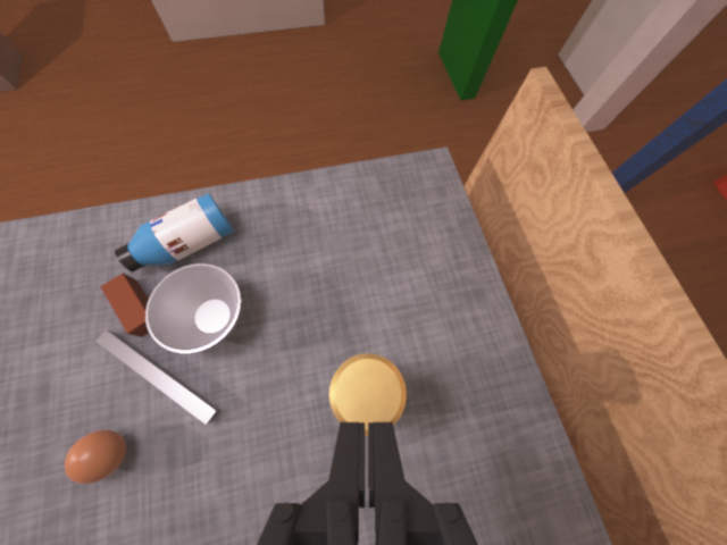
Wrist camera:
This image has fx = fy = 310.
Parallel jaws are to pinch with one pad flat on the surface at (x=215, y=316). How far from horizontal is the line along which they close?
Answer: ~90 degrees
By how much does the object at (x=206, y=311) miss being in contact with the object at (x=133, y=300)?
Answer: ~1.4 cm
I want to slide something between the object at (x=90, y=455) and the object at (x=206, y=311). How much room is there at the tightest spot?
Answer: ~9.1 cm
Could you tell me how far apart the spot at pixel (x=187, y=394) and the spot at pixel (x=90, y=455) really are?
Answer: ~8.3 cm
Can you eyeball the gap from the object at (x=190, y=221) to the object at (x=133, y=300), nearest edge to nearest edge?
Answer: ~0.7 cm
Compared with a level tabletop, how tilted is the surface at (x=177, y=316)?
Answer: ~52 degrees
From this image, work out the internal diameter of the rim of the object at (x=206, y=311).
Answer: ~8.8 cm
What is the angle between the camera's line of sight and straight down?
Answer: ~20 degrees
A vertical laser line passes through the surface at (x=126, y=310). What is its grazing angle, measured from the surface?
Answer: ~90 degrees
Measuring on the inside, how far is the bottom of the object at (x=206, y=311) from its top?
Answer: ~4.6 cm
